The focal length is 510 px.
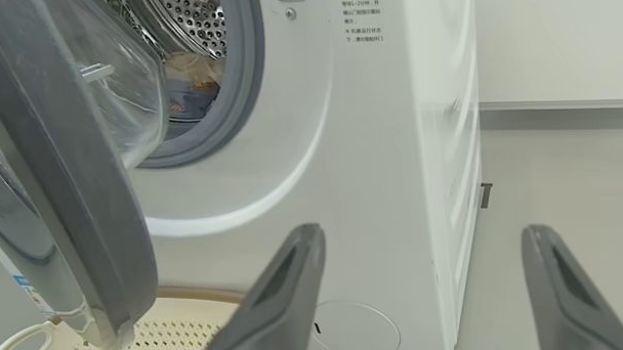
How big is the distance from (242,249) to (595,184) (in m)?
0.684

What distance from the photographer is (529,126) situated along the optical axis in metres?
1.126

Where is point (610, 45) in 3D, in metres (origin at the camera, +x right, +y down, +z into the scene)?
(0.574, -0.257, 0.923)

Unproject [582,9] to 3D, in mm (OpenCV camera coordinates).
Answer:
(507, -317, 913)

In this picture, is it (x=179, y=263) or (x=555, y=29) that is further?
(x=555, y=29)

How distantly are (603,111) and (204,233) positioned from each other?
99.3cm

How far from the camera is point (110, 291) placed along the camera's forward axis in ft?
0.933

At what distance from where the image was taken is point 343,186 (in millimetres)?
477

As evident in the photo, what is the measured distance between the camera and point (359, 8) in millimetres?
389

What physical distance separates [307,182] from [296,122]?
0.056 m

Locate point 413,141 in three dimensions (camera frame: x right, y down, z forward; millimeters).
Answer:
(87, -30, 429)

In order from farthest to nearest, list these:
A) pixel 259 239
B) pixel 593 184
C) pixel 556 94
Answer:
pixel 556 94 > pixel 593 184 > pixel 259 239

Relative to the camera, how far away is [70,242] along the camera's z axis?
25.9 centimetres

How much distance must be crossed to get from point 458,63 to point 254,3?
0.292 meters

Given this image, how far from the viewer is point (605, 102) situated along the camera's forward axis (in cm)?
98.2

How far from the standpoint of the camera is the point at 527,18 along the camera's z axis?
3.140 ft

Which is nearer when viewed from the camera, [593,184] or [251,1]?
[251,1]

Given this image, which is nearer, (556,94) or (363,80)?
(363,80)

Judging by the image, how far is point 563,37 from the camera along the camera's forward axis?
95.0 cm

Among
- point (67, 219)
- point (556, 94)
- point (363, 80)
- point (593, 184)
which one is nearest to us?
point (67, 219)

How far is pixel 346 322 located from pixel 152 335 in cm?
25.4

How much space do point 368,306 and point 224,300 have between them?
16.9 centimetres

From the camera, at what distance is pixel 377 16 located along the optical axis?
38.7cm
